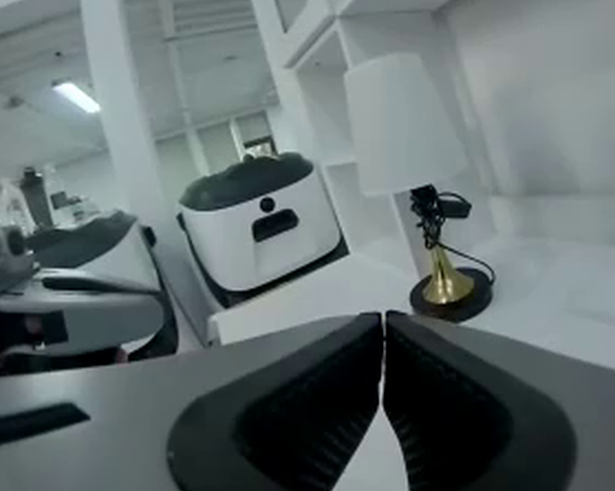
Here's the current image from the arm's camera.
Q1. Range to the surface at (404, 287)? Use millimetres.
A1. Its depth is about 617 millimetres.

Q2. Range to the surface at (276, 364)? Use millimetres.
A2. Its depth is about 92 millimetres.

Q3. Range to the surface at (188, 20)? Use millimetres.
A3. Its depth is about 2455 millimetres.

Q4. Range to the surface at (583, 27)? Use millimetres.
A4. Its depth is about 312 millimetres.

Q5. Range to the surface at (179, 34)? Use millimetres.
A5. Its depth is about 2606 millimetres.

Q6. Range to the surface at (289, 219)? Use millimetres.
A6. Its depth is about 1196 millimetres.

